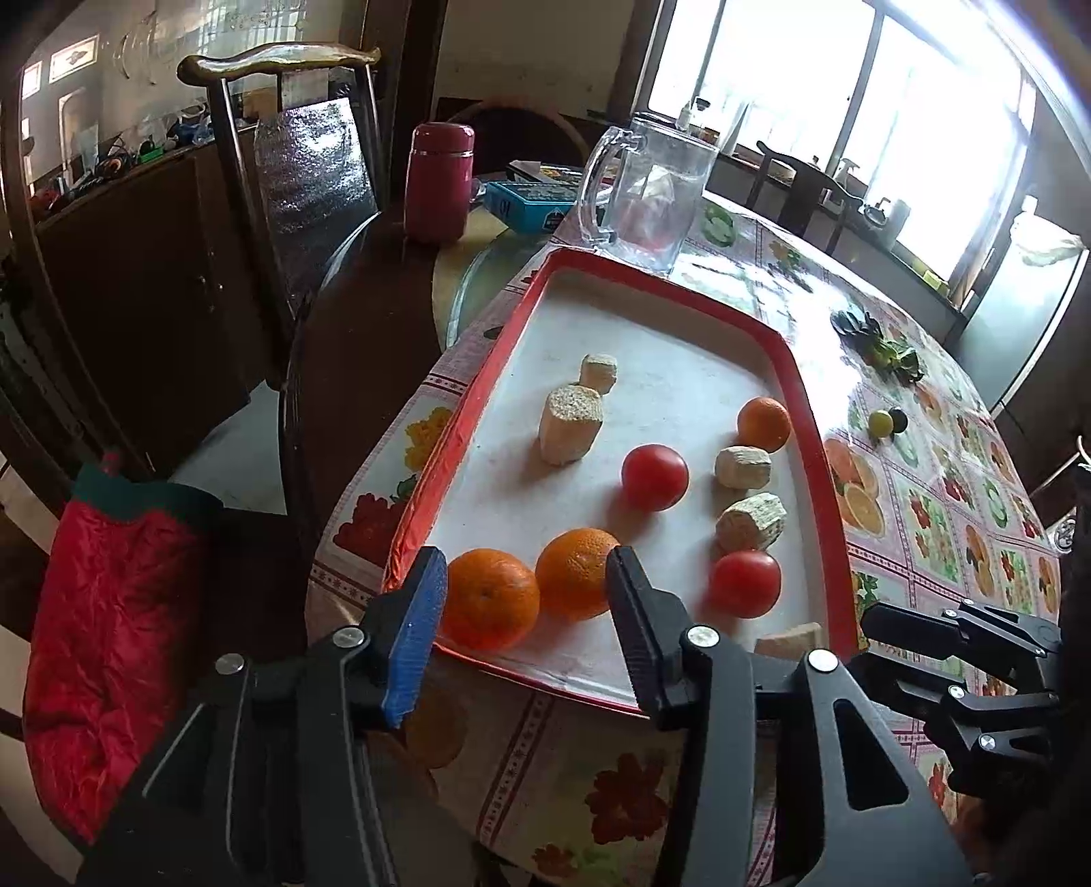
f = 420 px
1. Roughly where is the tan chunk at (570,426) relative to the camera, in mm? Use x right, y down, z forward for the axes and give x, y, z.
[21, -9, 188]
